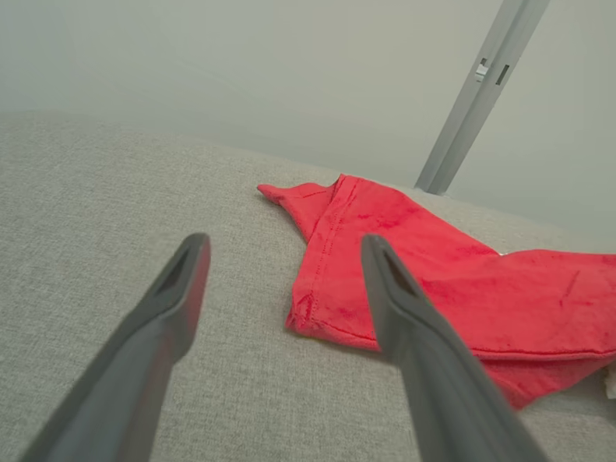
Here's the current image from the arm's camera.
Q1. What's the z-distance of the spot at x=473, y=167 from the camera in m?
A1. 0.781m.

Q2. From where the camera stands, is the spot at x=16, y=162 or the spot at x=47, y=100 closer?
A2. The spot at x=16, y=162.

Q3. Estimate depth: the spot at x=551, y=379. Answer in m.
A3. 0.227m.

Q4. The spot at x=47, y=100 from the spot at x=16, y=162, distance in m?
A4. 0.491m.

Q5. Tell me if the spot at x=241, y=432 is farther away than the spot at x=73, y=228.
A5. No.

Q6. How far would I have to move to get from the spot at x=241, y=432 to the spot at x=73, y=228 in a straight line in m?
A6. 0.177m.

Q7. What's the distance to the spot at x=424, y=252 from the camera position in m?
A7. 0.316m.

Q8. Estimate the real-world distance between the spot at x=551, y=379 and the spot at x=424, y=252. Answer in m.
A8. 0.121m.

